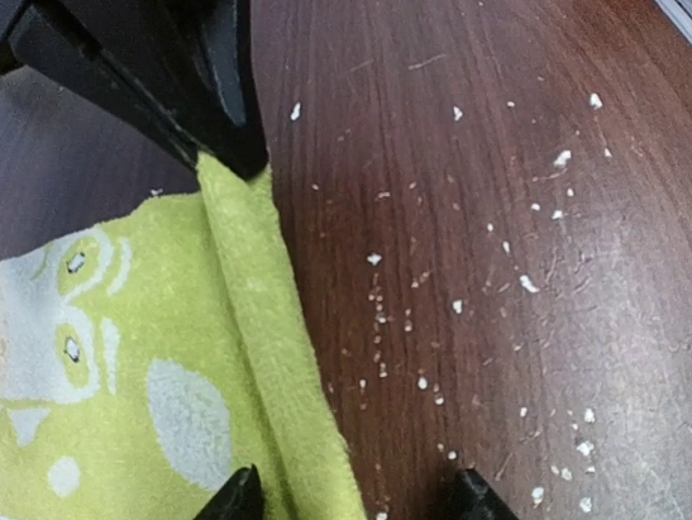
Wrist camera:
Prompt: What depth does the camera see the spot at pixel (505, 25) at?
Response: 16.0 cm

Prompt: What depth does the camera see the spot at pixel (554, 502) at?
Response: 8.6 cm

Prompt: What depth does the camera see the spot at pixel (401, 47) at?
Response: 16.8 cm

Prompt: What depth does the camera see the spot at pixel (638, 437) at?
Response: 8.6 cm

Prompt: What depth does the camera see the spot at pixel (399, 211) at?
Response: 13.3 cm

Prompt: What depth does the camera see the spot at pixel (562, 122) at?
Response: 13.2 cm

